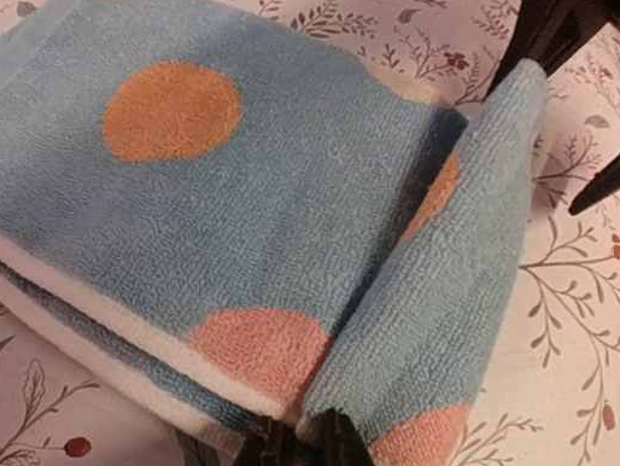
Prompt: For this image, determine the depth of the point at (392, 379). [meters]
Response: 0.094 m

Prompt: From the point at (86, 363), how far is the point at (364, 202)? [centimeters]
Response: 8.9 cm

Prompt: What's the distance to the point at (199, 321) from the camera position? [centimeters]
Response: 9.7 cm

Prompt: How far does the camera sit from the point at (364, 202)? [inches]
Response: 4.6 in

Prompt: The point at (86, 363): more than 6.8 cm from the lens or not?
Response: yes

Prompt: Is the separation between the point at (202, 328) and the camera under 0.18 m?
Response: yes

